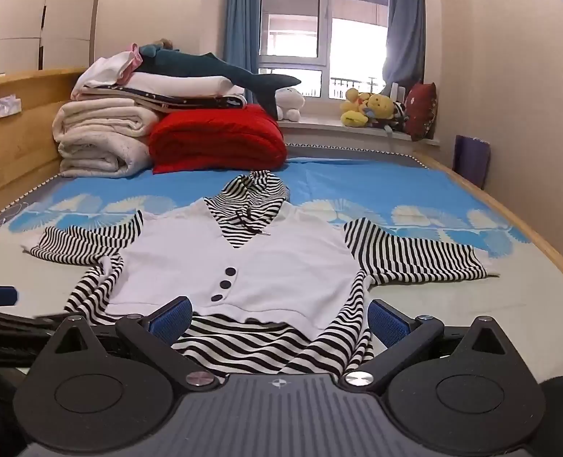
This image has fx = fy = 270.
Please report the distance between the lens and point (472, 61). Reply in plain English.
Point (472, 61) lies at roughly 114.4 cm from the camera.
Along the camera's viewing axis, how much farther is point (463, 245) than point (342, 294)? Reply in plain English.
The depth offset of point (463, 245) relative to point (342, 294) is 11.5 cm.
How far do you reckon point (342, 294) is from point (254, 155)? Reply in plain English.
Point (342, 294) and point (254, 155) sit about 76.9 cm from each other.
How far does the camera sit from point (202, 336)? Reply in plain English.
Point (202, 336) has a depth from the camera of 35.9 cm.
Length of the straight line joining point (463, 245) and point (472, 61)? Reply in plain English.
The real-world distance between point (463, 245) and point (472, 61) is approximately 143.8 cm.
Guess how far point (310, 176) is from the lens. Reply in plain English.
The picture puts point (310, 176) at a depth of 107.6 cm.
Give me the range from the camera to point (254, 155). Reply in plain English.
From where the picture was taken, point (254, 155) is about 107.9 cm away.
